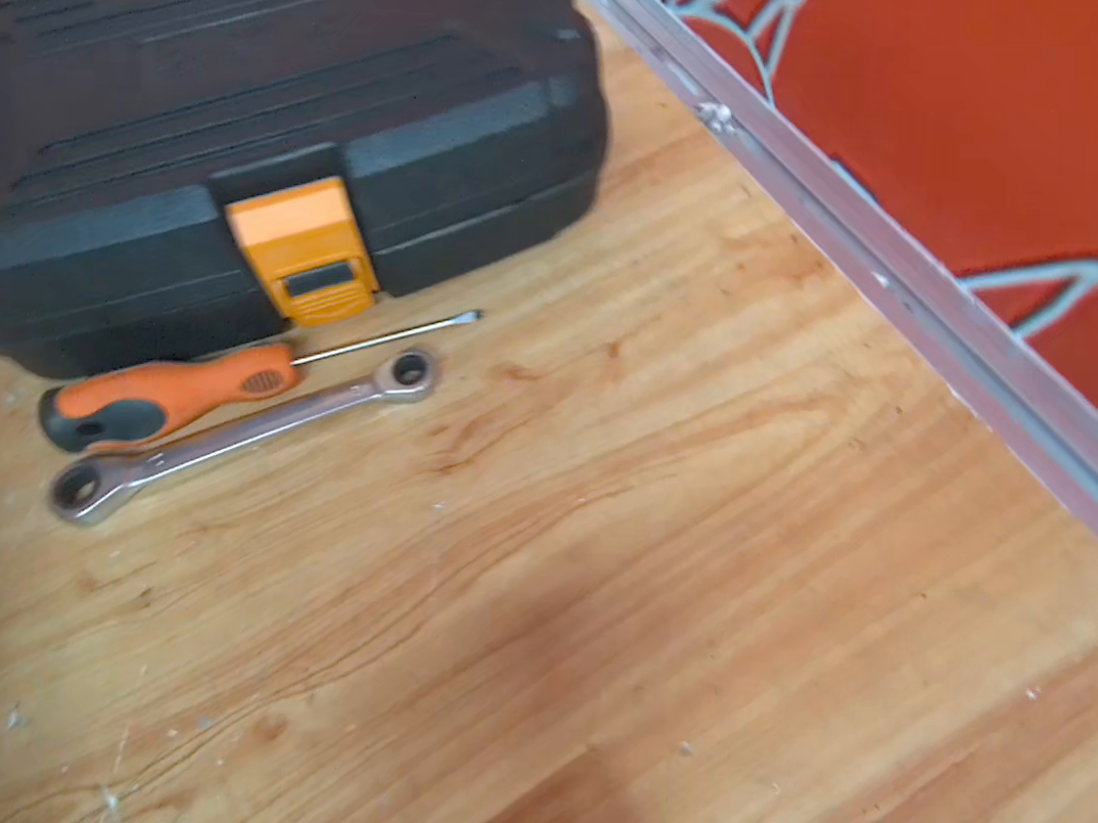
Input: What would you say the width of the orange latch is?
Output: 3.7 centimeters
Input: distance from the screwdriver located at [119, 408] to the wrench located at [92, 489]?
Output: 2.8 centimeters
